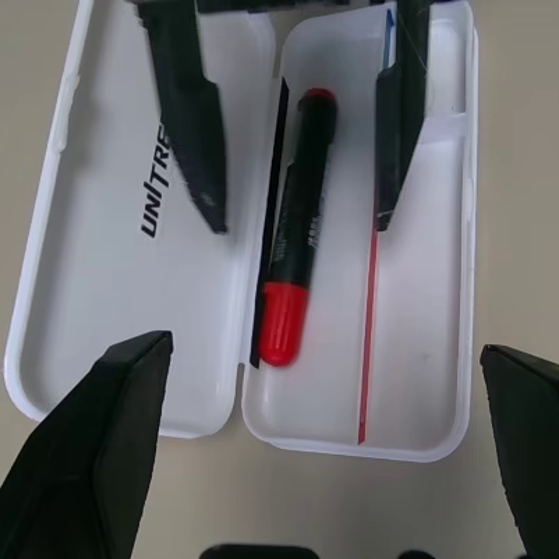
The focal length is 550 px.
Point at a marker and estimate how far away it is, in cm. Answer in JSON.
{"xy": [293, 251], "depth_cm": 22.6}
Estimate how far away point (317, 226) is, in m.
0.230
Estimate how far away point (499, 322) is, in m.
0.205
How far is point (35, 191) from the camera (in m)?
0.317
